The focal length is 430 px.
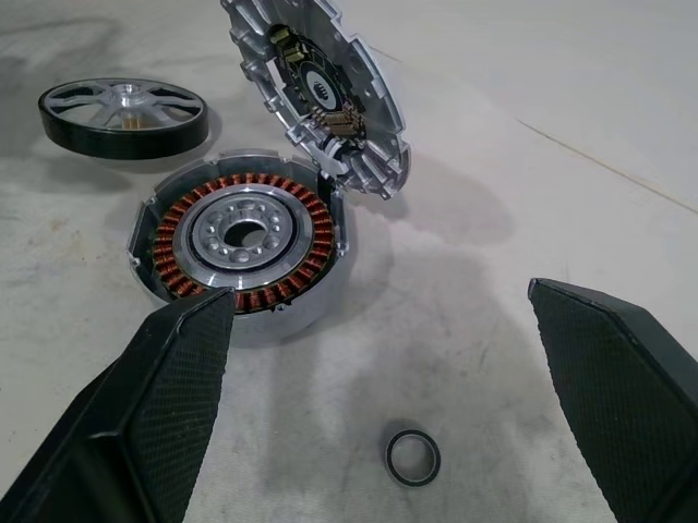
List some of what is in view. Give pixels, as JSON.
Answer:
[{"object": "small dark ring", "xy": [413, 455]}]

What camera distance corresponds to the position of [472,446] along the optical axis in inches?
6.10

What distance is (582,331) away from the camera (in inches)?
3.18

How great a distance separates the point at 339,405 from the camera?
0.161m

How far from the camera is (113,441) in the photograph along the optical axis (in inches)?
2.17

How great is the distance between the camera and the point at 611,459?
0.072 meters

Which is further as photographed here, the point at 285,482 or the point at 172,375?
the point at 285,482

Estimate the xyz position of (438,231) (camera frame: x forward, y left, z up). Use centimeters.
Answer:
(20.9, -4.7, 1.3)

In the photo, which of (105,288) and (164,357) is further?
(105,288)

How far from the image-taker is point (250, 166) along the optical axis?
0.671 feet

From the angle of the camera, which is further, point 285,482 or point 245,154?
point 245,154

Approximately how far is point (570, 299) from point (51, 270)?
0.662 ft

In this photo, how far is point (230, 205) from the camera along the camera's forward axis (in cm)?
18.8

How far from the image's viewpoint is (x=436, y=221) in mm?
213

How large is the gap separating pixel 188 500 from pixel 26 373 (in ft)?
0.420

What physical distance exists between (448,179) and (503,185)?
0.029 m

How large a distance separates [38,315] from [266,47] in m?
0.141

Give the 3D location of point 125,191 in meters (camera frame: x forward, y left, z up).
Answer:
(0.220, 0.110, 0.035)
